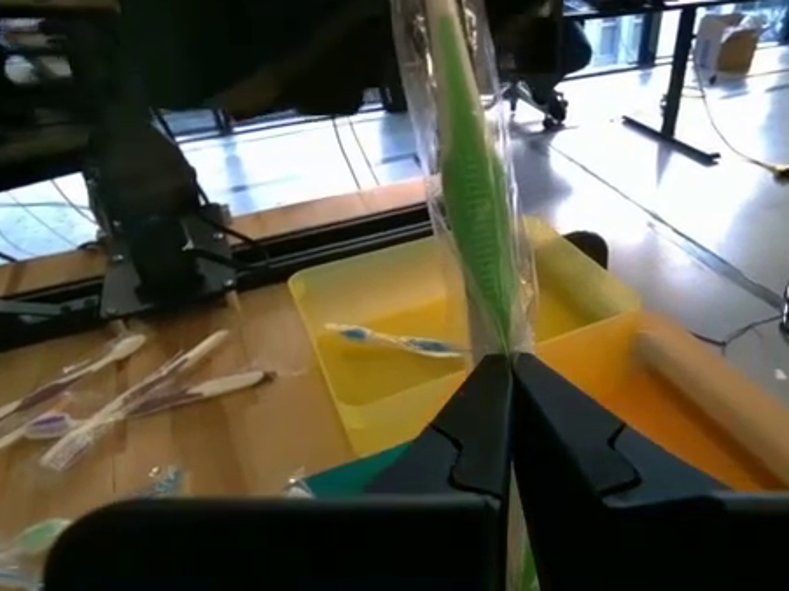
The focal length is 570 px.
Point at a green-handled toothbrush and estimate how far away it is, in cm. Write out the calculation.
Location: (473, 179)
Opposite edges: (440, 160), (495, 150)
Apparent size = √((495 - 440)² + (160 - 150)²) = 56 px
Real size ≈ 1.0 cm
Distance from the camera = focal length × real size / apparent size = 570 × 1.0 / 56 = 10.2 cm
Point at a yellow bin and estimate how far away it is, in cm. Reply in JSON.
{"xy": [387, 291], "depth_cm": 55.1}
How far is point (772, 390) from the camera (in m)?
1.61
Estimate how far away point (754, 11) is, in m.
4.50
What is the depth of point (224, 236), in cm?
63.5
